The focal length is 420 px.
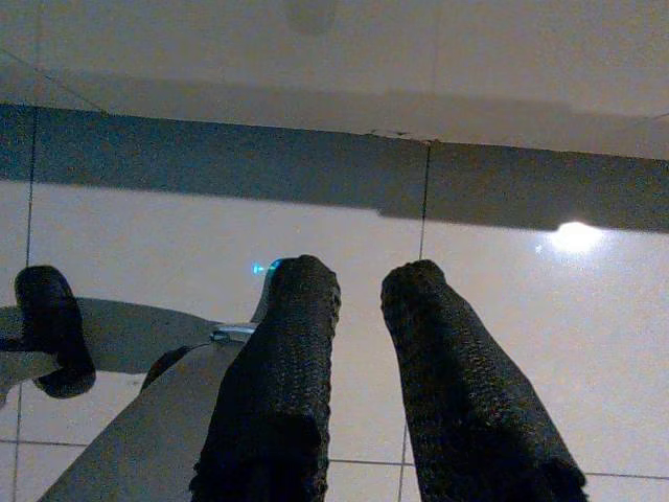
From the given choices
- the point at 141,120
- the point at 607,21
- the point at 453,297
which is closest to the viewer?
the point at 453,297

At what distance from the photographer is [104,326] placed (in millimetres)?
580

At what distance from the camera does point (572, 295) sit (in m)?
0.595

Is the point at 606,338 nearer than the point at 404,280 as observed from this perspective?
No

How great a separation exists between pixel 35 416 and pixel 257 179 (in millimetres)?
460

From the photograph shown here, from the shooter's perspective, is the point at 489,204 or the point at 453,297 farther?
the point at 489,204

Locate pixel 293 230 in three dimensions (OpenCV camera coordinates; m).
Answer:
(-0.058, -0.020, 0.578)

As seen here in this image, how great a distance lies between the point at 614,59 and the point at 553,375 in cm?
46.4

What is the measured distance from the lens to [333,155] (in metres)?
0.577

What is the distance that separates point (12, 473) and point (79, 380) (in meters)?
0.181

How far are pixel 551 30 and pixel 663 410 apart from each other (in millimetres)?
616

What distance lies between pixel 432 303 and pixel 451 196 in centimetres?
53.3

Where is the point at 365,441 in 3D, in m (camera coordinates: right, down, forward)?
(0.042, 0.274, 0.578)

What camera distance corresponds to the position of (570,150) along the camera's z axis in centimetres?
55.7

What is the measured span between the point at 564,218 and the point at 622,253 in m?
0.098

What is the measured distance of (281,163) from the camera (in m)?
0.576

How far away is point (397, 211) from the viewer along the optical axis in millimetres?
583

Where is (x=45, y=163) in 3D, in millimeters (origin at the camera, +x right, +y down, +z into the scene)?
(-401, -112, 573)

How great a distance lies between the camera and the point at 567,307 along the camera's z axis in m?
0.596

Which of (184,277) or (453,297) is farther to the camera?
(184,277)

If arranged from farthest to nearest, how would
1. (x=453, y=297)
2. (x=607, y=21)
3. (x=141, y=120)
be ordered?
(x=141, y=120) > (x=607, y=21) > (x=453, y=297)

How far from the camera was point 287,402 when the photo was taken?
5.9 cm

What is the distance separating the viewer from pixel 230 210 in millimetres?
578
